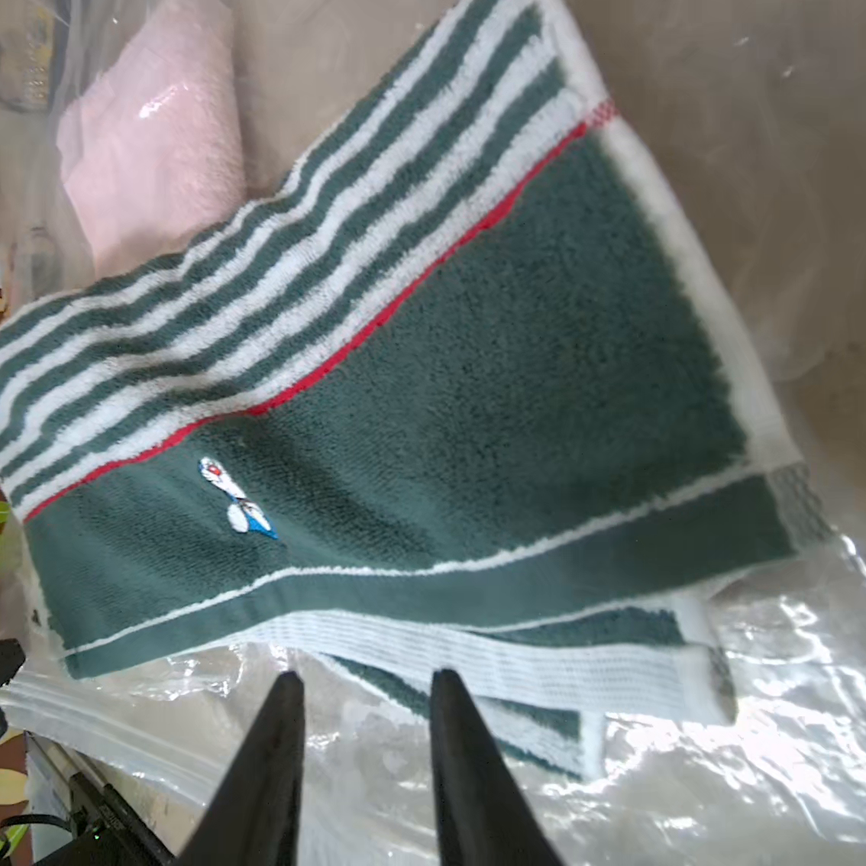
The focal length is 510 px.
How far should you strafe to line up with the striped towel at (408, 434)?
1.2 cm to the right.
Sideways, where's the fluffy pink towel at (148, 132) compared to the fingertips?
10.9 cm to the left.
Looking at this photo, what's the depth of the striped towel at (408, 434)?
14.4 cm.
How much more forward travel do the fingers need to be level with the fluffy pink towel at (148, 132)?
22.6 cm.
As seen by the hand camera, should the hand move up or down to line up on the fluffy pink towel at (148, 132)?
Up.
